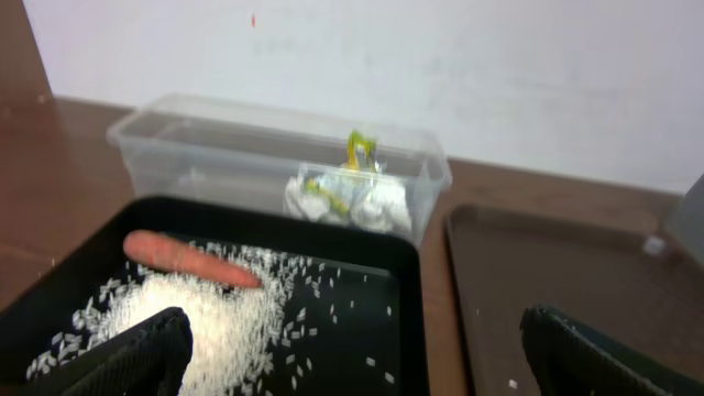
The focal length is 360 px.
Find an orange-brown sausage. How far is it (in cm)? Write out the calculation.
Position in the image: (167, 254)
Endpoints: (124, 240), (260, 285)
Apparent size = sqrt((260 - 124)^2 + (285 - 240)^2) = 143 px
Actual size ≈ 12.7 cm
Distance from the camera = focal length * actual size / apparent size = 360 * 12.7 / 143 = 32.0 cm
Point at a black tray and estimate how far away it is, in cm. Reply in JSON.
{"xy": [377, 256], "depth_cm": 35.1}
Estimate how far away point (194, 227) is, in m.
0.355
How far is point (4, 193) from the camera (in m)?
0.383
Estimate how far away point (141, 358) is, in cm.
7.4
